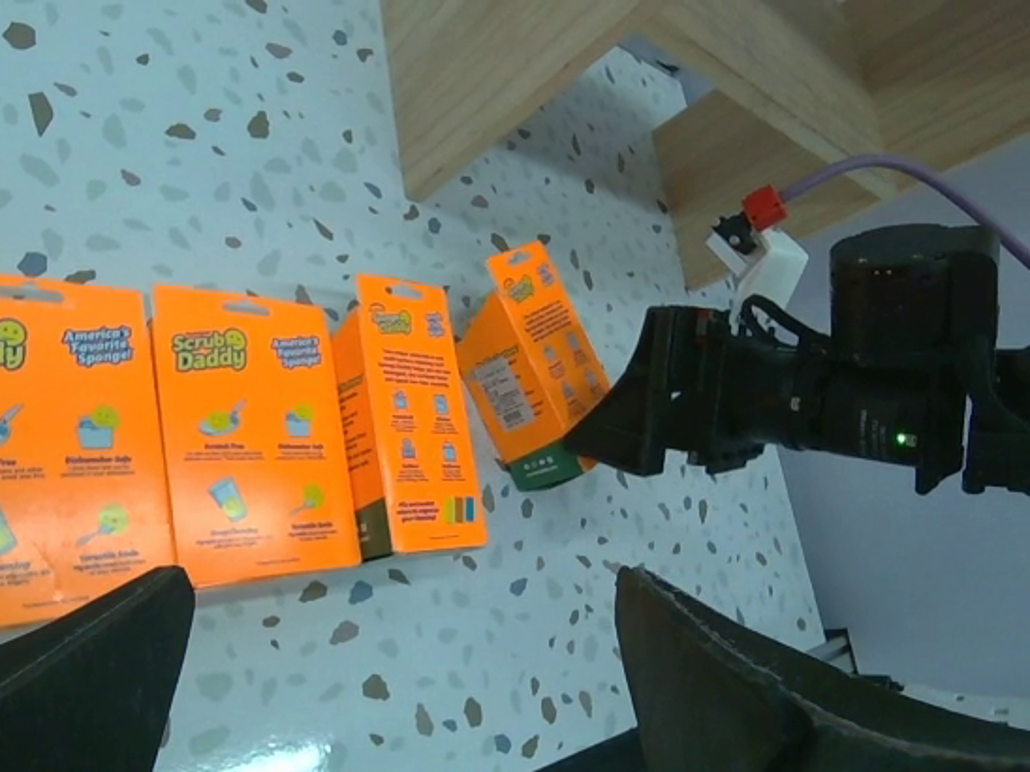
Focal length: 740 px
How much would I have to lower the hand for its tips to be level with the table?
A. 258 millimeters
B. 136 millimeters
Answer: A
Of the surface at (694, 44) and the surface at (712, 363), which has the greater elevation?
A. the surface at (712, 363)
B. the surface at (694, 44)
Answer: B
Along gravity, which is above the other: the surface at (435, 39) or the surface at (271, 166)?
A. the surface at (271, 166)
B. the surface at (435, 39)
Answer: B
